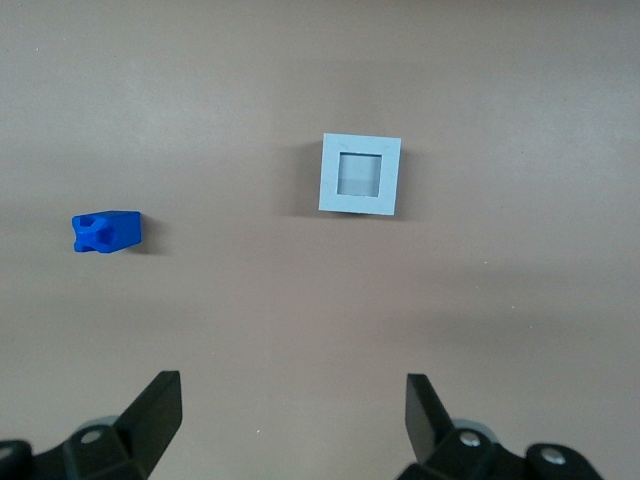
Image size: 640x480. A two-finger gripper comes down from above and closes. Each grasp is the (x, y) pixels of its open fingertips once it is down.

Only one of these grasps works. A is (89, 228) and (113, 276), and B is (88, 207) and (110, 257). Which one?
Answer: B

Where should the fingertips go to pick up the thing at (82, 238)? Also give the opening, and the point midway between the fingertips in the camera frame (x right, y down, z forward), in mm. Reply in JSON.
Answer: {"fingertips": [[96, 202], [107, 260]], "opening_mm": 75, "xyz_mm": [-289, -11, 496]}

